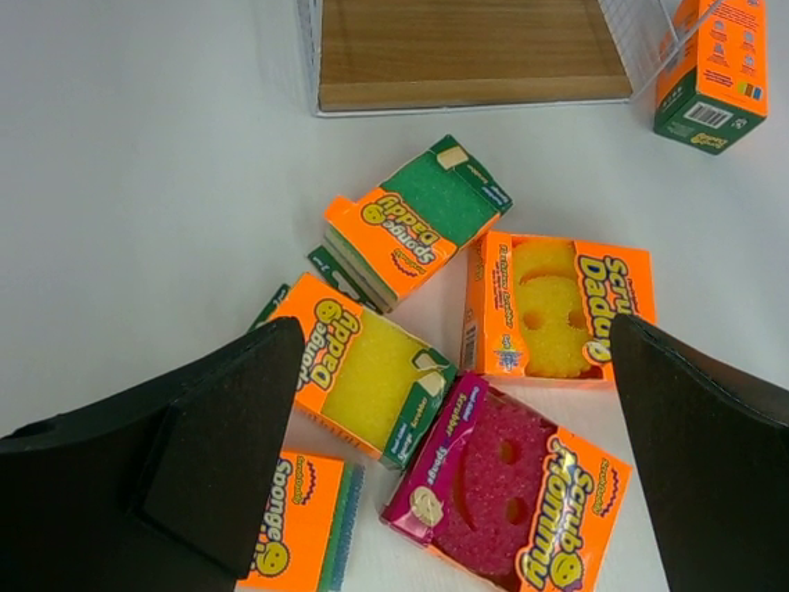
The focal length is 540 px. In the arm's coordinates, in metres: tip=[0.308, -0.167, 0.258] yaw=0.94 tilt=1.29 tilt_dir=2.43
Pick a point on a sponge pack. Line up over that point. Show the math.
Sponge pack: at (506, 495)
Spot straight below the gripper: (373, 416)
Error right in the picture: about 0.085 m
Error up in the picture: about -0.044 m
Picture right, in the arm's axes = (cos(yaw), sin(yaw)) = (cos(0.94), sin(0.94)) = (0.590, 0.808)
Picture up, in the arm's axes = (-sin(yaw), cos(yaw)) = (-0.808, 0.590)
Move = error right * picture right + error up * picture up = 0.085 * (0.590, 0.808) + (-0.044) * (-0.808, 0.590) = (0.086, 0.043) m
New position = tip + move = (0.308, -0.167) + (0.086, 0.043) = (0.394, -0.124) m
Distance to move = sqrt(0.086^2 + 0.043^2) = 0.096 m
Lined up before the move (within 0.02 m)? 0.096 >= 0.02, so no
